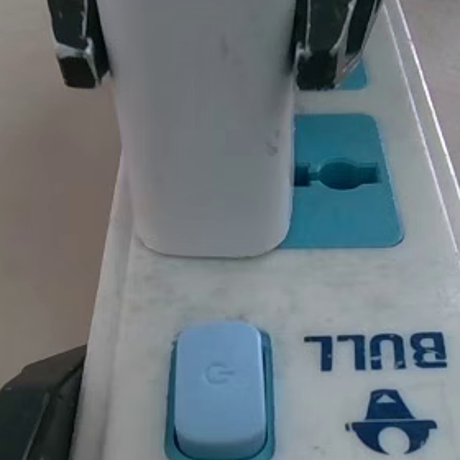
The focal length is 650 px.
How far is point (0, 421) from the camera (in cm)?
7.6
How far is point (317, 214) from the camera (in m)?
0.098
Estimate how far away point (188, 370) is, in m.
0.081
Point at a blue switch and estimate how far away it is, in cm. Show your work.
Pixel: (220, 395)
Edge pixels: (170, 391), (270, 391)
Size in pixels = 270 - 170 = 100 px
Physical size ~ 1.2 cm
Depth = focal length * physical size / size in pixels = 650 * 1.2 / 100 = 7.8 cm
